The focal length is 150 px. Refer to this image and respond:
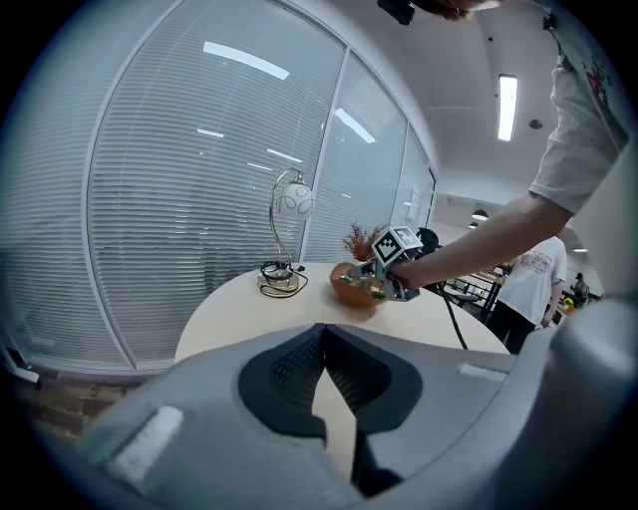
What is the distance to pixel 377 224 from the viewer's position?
1.393 metres

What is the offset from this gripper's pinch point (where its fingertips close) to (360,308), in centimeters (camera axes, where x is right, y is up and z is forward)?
(12.0, -13.0, 35.4)

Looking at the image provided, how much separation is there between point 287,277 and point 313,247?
0.457 m

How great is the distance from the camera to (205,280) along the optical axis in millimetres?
605

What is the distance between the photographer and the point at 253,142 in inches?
22.17

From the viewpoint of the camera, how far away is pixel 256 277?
1.753 ft

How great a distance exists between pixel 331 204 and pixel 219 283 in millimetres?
792

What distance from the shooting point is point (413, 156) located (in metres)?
1.573

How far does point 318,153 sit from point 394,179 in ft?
3.256

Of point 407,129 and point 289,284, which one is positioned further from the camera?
point 407,129

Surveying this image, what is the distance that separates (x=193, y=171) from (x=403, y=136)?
191.0 centimetres

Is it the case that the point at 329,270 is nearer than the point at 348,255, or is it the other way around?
the point at 329,270

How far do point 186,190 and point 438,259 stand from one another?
2.734 ft

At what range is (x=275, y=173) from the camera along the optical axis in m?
0.680

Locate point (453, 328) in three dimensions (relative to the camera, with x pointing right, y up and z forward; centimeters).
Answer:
(45.9, -26.5, 39.0)

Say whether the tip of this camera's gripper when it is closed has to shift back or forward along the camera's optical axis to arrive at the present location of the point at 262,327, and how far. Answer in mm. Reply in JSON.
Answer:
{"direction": "forward", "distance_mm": 195}

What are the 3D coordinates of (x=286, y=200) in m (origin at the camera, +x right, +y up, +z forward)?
(-0.106, 0.159, 0.444)

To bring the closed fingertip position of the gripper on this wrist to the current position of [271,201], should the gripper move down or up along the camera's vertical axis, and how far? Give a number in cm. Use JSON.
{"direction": "up", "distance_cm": 19.1}

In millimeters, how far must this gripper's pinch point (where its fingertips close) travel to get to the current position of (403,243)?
248

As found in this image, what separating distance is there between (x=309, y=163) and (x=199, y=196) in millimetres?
578

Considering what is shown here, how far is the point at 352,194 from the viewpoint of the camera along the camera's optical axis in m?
1.051

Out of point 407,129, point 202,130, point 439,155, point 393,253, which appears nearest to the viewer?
point 393,253

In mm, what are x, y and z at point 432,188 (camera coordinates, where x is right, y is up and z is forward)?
(2378, 1362, 2653)

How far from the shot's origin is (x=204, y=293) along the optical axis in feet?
2.010

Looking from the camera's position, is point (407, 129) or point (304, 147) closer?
point (304, 147)

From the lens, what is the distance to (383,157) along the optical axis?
45.76 inches

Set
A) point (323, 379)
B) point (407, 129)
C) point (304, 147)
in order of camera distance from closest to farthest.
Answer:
point (323, 379)
point (304, 147)
point (407, 129)
